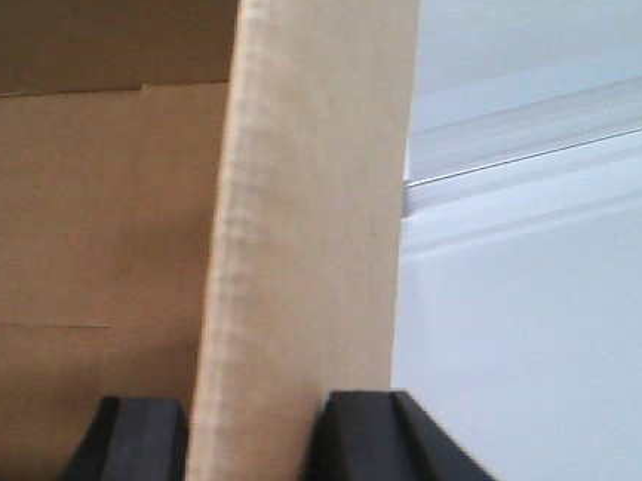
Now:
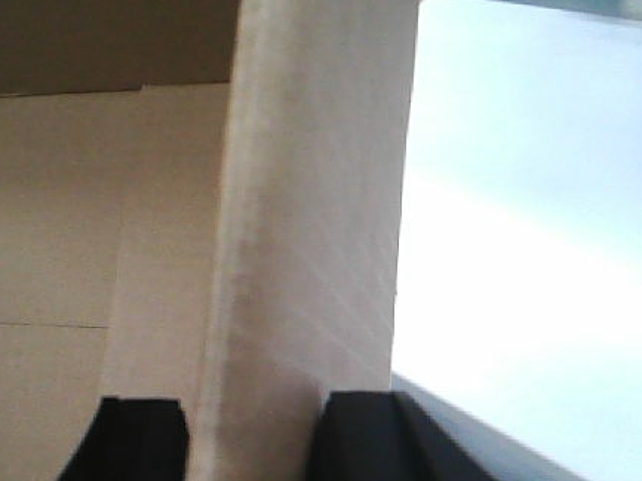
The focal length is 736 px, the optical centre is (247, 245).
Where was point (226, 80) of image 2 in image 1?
[225, 80]
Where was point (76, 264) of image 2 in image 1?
[78, 263]
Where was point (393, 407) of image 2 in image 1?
on the gripper
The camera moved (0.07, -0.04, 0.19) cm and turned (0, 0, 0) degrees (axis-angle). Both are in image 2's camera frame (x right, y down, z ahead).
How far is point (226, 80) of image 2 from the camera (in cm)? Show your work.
In image 1: (225, 80)
Lens distortion: small
Corrected for the turn = (225, 80) rotated by (0, 0, 0) degrees = (225, 80)
Disparity in x = 225 - 226 = -1 px, too small to triangulate
Depth by eye ≈ 35.2 cm
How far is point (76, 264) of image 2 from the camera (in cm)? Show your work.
In image 1: (78, 263)
Lens distortion: small
Corrected for the turn = (78, 263) rotated by (0, 0, 0) degrees = (78, 263)
Disparity in x = 78 - 76 = 2 px, too small to triangulate
Depth by eye ≈ 36.2 cm
